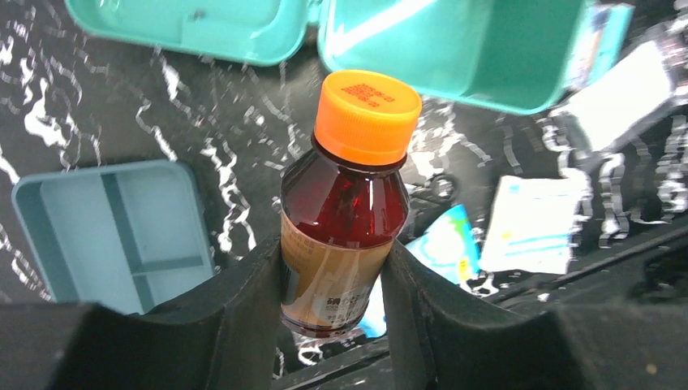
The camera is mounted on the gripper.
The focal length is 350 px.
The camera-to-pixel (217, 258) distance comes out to 14.5 inches.
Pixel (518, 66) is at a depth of 10.4 inches.
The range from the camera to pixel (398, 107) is 3.5 inches.
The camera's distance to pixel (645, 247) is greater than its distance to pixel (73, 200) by 2.9 inches.
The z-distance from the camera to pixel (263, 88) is 12.7 inches.
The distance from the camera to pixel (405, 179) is 14.2 inches.
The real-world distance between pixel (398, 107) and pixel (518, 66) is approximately 9.0 inches.
